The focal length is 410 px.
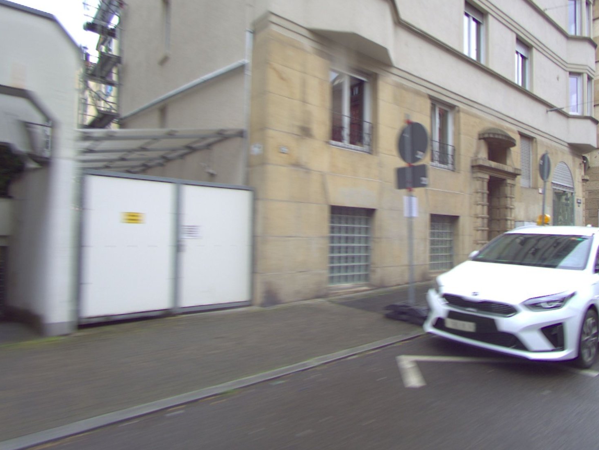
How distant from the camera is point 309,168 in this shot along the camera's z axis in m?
7.68

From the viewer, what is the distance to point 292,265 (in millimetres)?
7404

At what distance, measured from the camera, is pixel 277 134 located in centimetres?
724

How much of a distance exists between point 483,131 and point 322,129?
6.02 metres

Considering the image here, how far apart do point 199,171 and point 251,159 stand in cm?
257

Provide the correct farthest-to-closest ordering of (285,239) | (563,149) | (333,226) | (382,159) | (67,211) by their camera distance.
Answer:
(563,149)
(382,159)
(333,226)
(285,239)
(67,211)

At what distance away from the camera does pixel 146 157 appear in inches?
388

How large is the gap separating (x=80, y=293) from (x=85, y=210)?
106 cm

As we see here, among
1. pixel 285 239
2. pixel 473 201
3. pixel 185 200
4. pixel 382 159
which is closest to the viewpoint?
pixel 185 200

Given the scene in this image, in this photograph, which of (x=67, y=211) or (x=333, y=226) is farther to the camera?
(x=333, y=226)

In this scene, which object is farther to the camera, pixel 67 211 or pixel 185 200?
pixel 185 200

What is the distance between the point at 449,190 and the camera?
34.4 ft

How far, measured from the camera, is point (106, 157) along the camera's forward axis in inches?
376

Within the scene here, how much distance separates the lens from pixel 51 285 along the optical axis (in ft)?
17.2

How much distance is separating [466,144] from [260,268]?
284 inches

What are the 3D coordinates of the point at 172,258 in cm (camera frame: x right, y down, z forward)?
(-193, 49, 636)

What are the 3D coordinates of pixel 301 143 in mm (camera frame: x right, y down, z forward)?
(45, -1464, 7561)

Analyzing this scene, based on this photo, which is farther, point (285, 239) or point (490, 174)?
point (490, 174)

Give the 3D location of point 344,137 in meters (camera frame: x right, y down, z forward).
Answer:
(0.97, -1.79, 8.60)

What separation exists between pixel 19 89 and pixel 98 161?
4246 millimetres

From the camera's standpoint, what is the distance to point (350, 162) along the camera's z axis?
8.33 metres

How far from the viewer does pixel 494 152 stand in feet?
41.4

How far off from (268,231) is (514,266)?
3928mm
